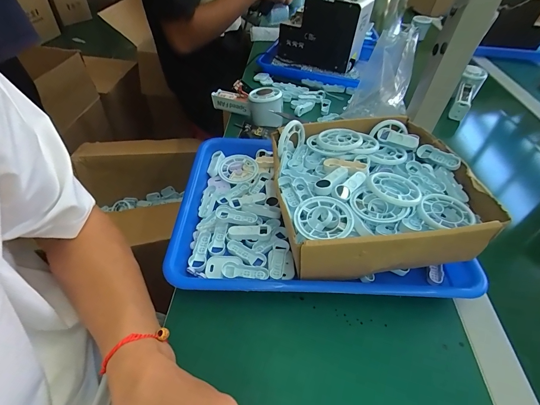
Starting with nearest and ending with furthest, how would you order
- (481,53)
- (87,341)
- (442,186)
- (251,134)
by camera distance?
(87,341)
(442,186)
(251,134)
(481,53)

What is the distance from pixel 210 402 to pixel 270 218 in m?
0.209

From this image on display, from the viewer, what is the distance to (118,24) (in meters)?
1.161

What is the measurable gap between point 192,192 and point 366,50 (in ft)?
2.173

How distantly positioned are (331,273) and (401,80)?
277mm

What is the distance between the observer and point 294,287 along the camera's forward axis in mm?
286

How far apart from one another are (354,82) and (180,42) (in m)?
0.435

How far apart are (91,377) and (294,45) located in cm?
73.0

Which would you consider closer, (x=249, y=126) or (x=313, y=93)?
(x=249, y=126)

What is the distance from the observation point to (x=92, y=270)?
0.890ft

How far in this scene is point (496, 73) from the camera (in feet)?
2.017

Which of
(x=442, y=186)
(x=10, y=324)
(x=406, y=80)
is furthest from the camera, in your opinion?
(x=406, y=80)

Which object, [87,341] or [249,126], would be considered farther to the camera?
[249,126]

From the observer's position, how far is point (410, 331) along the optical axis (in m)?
0.289

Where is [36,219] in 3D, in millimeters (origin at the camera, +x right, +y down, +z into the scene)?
(-196, 14, 245)

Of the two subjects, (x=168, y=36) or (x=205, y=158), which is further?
(x=168, y=36)

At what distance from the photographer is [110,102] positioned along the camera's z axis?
4.189 ft

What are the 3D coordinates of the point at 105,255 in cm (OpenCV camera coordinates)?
(-15.8, 5.1, 28.0)

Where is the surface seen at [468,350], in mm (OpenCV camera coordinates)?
(188, 140, 276)

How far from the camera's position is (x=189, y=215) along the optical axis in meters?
0.363

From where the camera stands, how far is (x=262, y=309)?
29.6 cm

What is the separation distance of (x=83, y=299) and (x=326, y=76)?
1.966 feet

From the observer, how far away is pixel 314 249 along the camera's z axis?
263 mm
